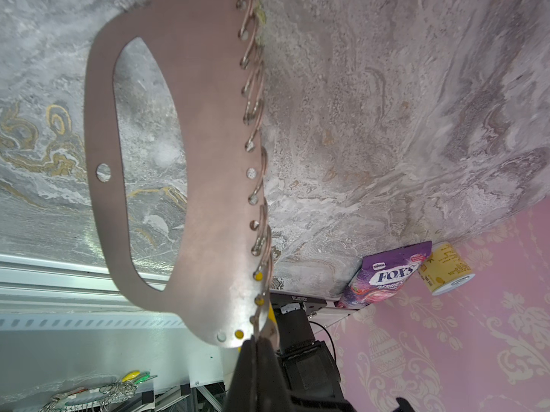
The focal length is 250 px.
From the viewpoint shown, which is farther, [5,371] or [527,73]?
[5,371]

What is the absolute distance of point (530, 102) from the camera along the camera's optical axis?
25.4 cm

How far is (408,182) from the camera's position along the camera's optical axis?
0.290 meters

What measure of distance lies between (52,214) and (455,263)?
1.820ft

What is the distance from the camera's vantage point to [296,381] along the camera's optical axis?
0.365m

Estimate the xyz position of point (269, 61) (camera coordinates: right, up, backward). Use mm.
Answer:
(-4, 76, -142)

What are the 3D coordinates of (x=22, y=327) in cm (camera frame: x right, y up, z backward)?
(-26.6, -12.0, -24.7)

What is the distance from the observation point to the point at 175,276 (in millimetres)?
113

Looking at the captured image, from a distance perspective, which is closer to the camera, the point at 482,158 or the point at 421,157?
the point at 421,157

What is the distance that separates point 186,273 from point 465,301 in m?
0.656

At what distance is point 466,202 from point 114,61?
0.440 m

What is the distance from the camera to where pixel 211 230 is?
108 millimetres

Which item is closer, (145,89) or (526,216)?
(145,89)

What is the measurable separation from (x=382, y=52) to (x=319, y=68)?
0.041m

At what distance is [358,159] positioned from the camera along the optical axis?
0.231 m

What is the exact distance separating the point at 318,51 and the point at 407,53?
6.4 cm

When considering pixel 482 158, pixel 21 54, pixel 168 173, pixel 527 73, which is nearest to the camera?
pixel 21 54

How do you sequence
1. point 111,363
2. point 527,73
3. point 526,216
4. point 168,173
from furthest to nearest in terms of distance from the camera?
point 526,216 → point 111,363 → point 527,73 → point 168,173

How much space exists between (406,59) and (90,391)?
0.688 metres

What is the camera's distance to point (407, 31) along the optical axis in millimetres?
159

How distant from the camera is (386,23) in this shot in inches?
5.90

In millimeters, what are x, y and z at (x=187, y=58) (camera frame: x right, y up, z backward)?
(-37, 57, -103)

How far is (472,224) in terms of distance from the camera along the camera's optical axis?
18.30 inches
